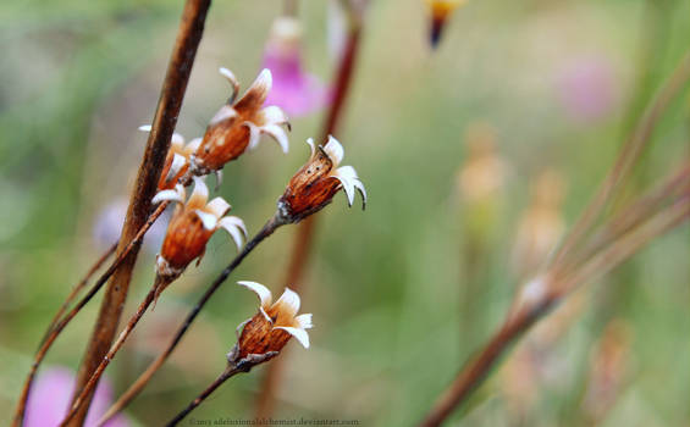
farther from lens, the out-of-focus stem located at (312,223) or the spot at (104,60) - the spot at (104,60)
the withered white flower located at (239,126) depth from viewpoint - 14.0 cm
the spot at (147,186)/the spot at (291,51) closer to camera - the spot at (147,186)
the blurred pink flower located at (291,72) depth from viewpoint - 23.8 cm
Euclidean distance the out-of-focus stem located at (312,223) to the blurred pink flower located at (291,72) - 3.6 cm
